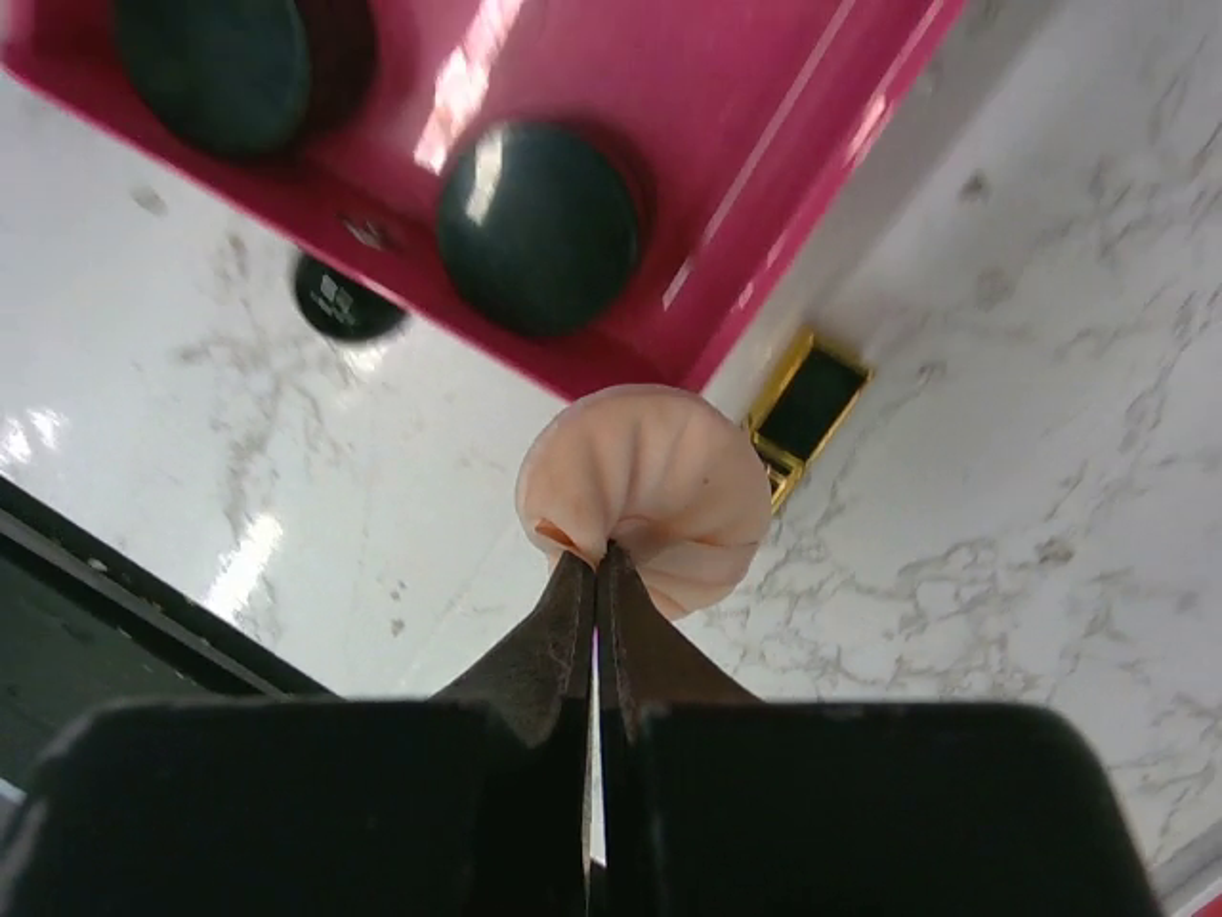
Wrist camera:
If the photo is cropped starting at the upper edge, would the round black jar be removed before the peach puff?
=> yes
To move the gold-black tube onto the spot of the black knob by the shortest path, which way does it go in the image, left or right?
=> left
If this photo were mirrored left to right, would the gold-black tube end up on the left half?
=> yes
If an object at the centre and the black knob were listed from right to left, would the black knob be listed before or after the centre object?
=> after
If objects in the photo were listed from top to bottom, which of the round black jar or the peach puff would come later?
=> the peach puff
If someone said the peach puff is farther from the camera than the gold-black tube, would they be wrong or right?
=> wrong
